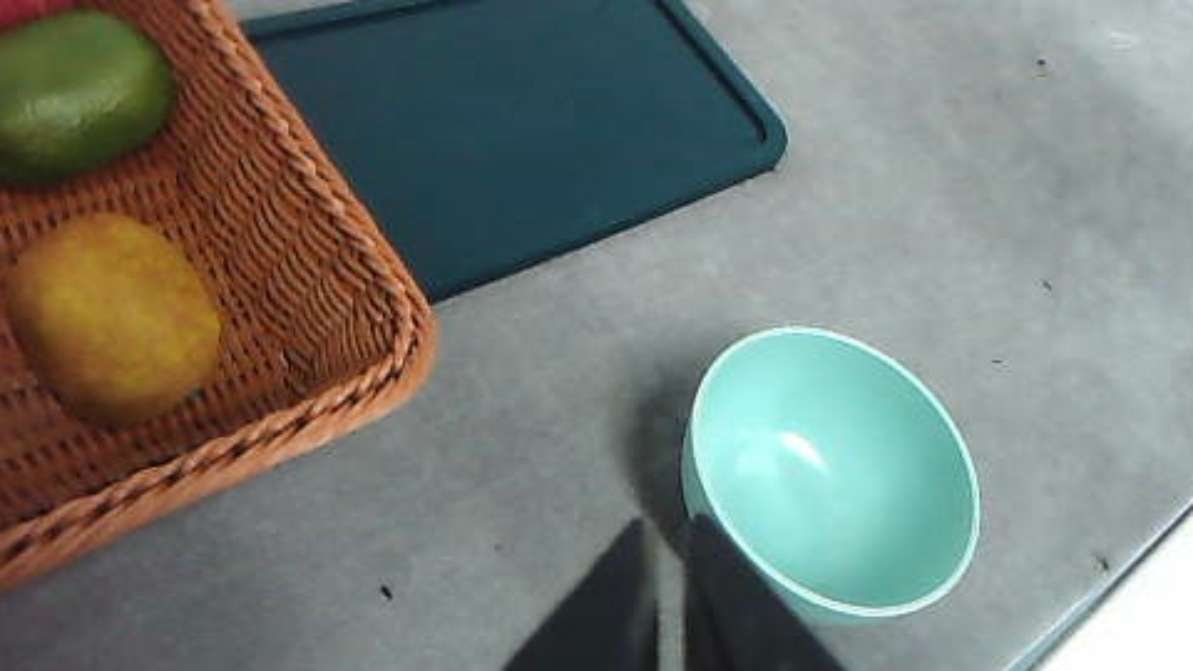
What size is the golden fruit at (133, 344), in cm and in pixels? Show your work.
Physical size: about 6.8 cm
Edge pixels: (54, 231), (177, 406)
Size in pixels = sqrt((177 - 54)^2 + (406 - 231)^2) = 214 px
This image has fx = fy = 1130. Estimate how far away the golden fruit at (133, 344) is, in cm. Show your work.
Distance = focal length * physical size / size in pixels = 1130 * 6.8 / 214 = 35.9 cm
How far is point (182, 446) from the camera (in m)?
0.39
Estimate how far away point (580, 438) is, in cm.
45.8
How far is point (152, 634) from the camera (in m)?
0.36
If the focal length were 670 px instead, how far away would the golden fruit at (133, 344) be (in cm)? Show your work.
Distance = focal length * physical size / size in pixels = 670 * 6.8 / 214 = 21.3 cm
